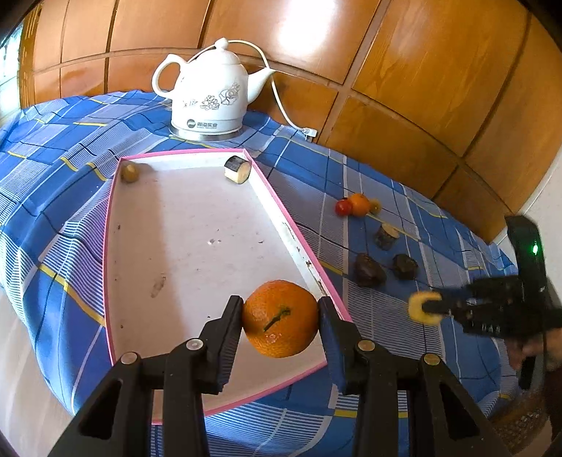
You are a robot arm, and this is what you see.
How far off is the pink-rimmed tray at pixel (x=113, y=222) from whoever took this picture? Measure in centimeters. 19.0 centimeters
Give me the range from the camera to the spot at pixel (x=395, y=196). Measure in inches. 18.5 inches
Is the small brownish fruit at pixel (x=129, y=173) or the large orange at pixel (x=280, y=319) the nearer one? the large orange
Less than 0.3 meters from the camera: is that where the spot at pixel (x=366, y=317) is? yep
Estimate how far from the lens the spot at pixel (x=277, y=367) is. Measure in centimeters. 15.6 centimeters
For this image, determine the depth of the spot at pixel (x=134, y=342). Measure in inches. 5.2 inches
